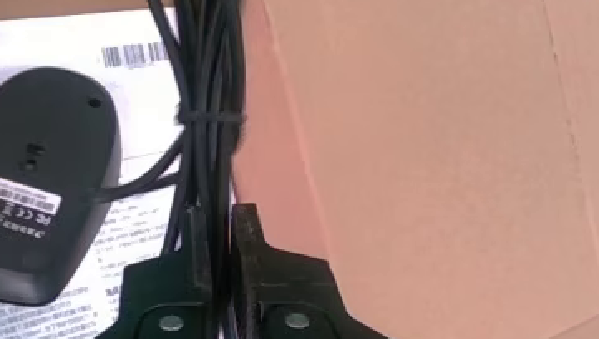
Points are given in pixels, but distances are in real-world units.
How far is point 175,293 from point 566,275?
34.0cm

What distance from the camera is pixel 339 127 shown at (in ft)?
1.098

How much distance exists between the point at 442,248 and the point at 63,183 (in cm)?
18.9

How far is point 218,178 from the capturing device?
14.1 cm

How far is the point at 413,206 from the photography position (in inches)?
14.00

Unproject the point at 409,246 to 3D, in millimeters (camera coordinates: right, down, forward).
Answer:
(50, 37, 350)

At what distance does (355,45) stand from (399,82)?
2.9 centimetres

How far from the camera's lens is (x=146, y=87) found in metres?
0.332

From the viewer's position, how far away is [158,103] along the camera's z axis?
33.4cm

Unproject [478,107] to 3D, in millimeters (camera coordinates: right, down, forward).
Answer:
(88, -31, 391)

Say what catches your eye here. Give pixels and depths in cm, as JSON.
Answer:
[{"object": "mouse", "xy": [19, 185], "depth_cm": 24.9}]

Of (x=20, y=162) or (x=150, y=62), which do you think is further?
(x=150, y=62)

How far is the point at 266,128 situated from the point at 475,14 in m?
0.140

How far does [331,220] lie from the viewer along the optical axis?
12.82 inches

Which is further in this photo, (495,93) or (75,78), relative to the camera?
(495,93)

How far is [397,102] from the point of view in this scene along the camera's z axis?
0.357m

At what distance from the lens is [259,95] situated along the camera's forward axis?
32.5 cm
